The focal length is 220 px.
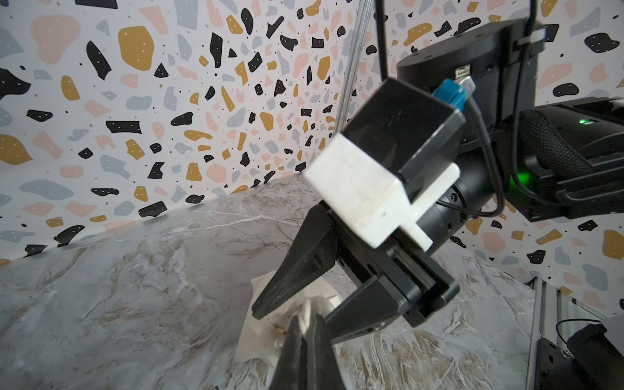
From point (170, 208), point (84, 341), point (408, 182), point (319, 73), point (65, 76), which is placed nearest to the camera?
point (408, 182)

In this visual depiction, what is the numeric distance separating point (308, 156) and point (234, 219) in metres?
0.396

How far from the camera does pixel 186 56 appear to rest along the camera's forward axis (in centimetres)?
44.2

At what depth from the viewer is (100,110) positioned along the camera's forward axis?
38.7 centimetres

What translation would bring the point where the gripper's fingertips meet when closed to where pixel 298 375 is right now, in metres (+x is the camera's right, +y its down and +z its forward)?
(-0.003, -0.004, -0.032)

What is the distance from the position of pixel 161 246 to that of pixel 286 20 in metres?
0.581

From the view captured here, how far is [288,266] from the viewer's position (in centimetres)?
14.7

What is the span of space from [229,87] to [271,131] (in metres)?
0.171

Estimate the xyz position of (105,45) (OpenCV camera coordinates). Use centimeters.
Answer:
(-33.2, -24.3, 35.9)

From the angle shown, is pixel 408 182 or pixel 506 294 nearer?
pixel 408 182

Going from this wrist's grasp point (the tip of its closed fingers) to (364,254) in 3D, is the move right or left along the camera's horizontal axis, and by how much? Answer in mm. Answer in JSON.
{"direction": "right", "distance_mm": 34}

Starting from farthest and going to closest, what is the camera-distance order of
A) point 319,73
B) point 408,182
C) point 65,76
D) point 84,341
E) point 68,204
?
point 319,73, point 68,204, point 65,76, point 84,341, point 408,182

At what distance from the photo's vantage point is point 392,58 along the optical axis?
68.5 centimetres

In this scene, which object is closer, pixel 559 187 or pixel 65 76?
pixel 559 187

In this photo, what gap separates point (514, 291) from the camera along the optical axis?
21.13 inches

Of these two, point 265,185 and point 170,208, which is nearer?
point 170,208

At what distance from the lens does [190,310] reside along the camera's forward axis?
37.1cm

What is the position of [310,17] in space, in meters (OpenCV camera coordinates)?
(0.006, -0.469, 0.589)

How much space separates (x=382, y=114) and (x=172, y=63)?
51.5cm

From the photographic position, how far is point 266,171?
72.9 centimetres

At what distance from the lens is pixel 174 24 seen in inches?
16.05

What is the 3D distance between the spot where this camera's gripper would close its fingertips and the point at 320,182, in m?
0.059

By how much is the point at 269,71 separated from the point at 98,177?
443 mm

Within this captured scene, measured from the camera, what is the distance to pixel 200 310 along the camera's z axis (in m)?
0.373

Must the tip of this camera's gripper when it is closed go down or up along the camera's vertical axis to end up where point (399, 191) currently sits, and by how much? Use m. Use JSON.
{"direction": "up", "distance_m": 0.054}

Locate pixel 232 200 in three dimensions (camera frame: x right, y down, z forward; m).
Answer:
(-0.215, -0.006, 0.618)

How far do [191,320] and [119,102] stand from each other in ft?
1.278
